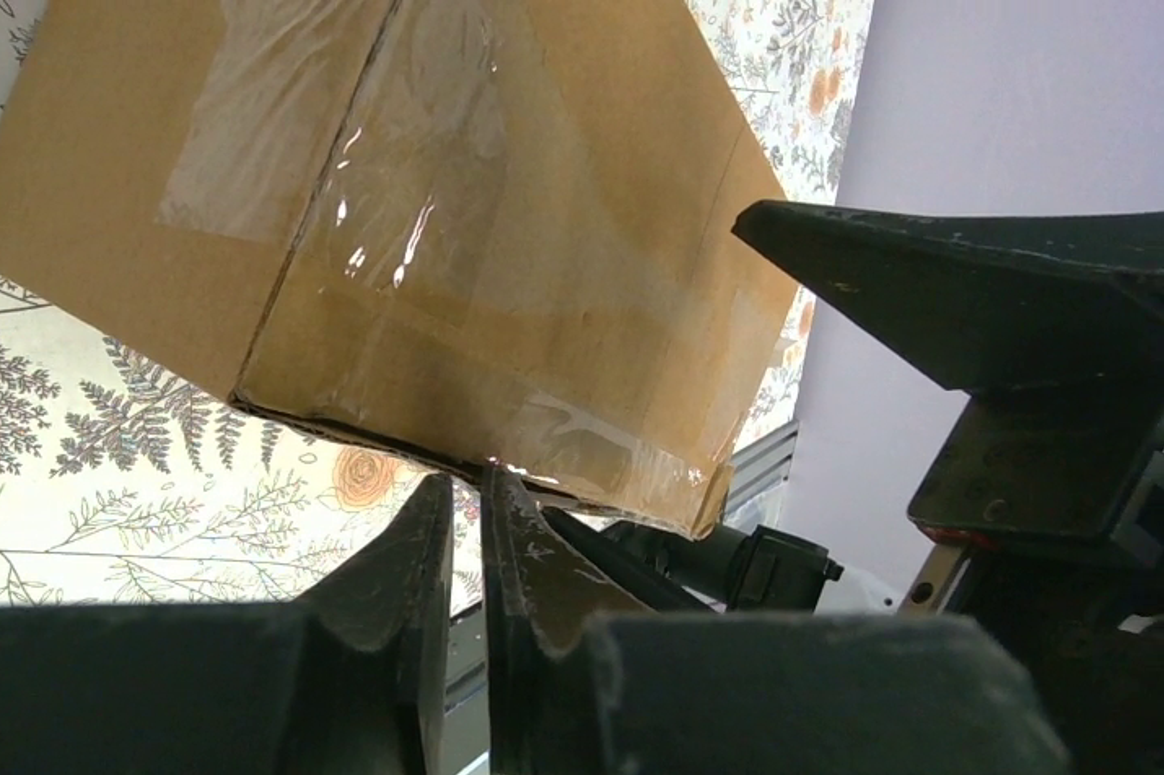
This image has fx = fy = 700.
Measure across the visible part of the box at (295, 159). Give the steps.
True size ≈ 24.0 cm
Edges: (18, 82), (790, 297)
Size in pixels = √((790 − 18)² + (297 − 82)²) = 801 px
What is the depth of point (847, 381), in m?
0.80
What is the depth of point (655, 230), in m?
0.17
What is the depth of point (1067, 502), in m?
0.14
